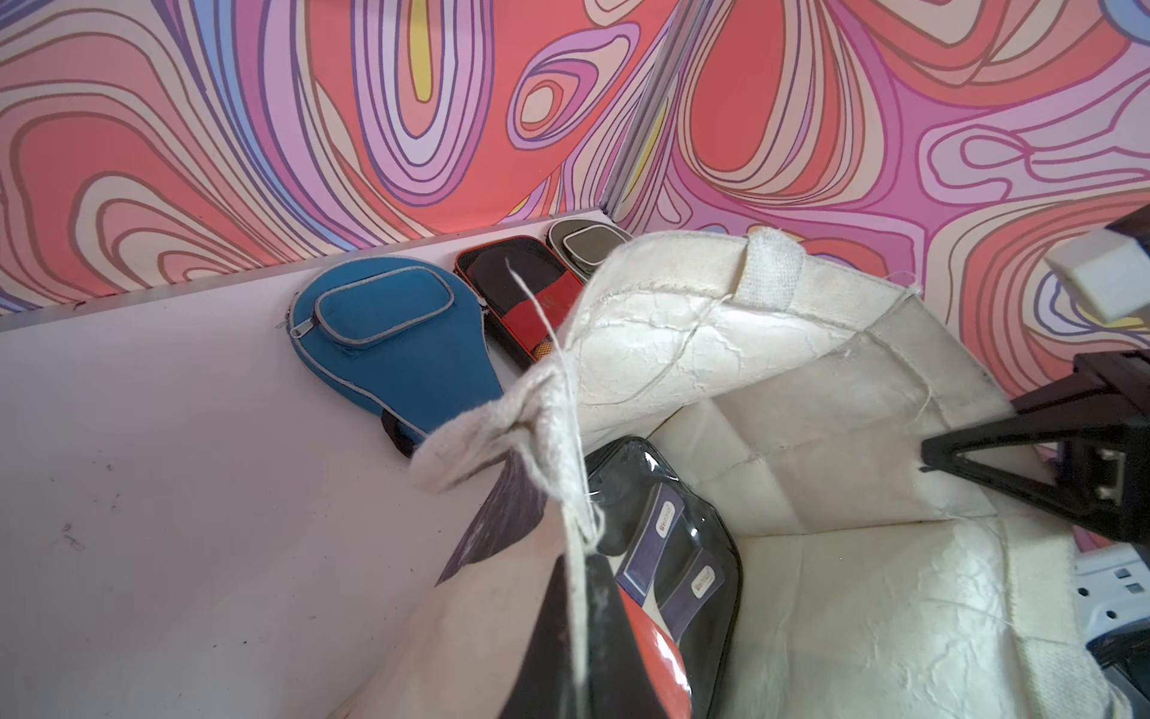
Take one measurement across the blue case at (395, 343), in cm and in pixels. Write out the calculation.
True span ≈ 19.1 cm
Edge pixels: (331, 386), (473, 293)
Span in pixels = √((473 − 331)² + (386 − 293)²) = 170 px
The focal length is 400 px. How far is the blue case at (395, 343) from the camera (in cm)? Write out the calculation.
Distance from the camera = focal length × true span / span in pixels = 400 × 19.1 / 170 = 44.9 cm
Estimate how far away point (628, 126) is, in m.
0.819
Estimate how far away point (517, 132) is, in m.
0.641
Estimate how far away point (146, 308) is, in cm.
39.9
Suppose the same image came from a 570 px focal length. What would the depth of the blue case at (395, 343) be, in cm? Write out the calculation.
Distance from the camera = focal length × true span / span in pixels = 570 × 19.1 / 170 = 64.0 cm
